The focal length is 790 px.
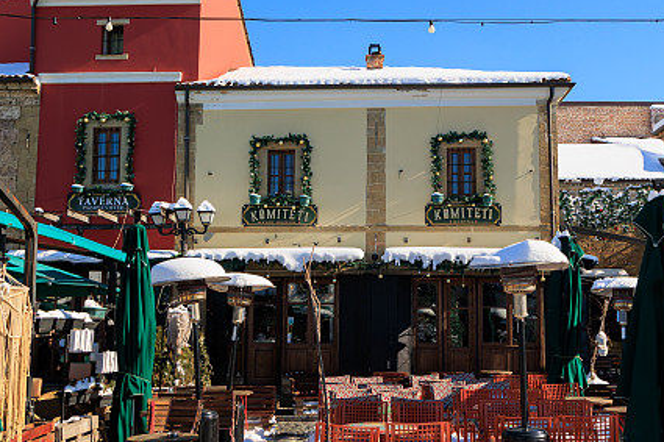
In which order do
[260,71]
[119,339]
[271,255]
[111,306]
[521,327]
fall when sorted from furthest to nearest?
[260,71] → [271,255] → [111,306] → [119,339] → [521,327]

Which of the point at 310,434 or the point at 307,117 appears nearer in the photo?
the point at 310,434

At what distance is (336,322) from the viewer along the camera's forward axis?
56.0ft

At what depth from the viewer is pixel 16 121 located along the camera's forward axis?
59.7 feet

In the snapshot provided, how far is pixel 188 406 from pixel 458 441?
3.40m

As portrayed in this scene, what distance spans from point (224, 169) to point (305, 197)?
1.90 m

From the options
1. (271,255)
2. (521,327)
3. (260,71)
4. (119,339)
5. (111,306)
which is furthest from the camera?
(260,71)

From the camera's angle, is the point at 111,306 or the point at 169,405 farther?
the point at 111,306

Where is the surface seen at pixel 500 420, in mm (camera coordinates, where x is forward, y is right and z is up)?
(8384, 1813, -2147)

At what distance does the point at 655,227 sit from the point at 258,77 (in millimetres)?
13306

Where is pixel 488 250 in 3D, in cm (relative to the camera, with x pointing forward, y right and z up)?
(1676, 335, -64)

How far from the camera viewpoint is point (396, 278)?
17.0 m

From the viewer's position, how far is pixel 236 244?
17.6m

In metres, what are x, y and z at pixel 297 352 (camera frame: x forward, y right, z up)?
(16.93, -0.70, -2.77)

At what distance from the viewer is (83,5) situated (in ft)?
61.5

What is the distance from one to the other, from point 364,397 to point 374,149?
8.92 m

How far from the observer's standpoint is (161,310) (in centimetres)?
1326

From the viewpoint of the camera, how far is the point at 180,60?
60.0 ft

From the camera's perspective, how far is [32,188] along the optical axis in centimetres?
1792

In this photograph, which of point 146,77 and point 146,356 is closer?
point 146,356

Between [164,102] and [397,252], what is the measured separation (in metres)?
6.21

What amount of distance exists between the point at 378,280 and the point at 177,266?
8.01 metres

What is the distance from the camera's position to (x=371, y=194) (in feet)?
57.3
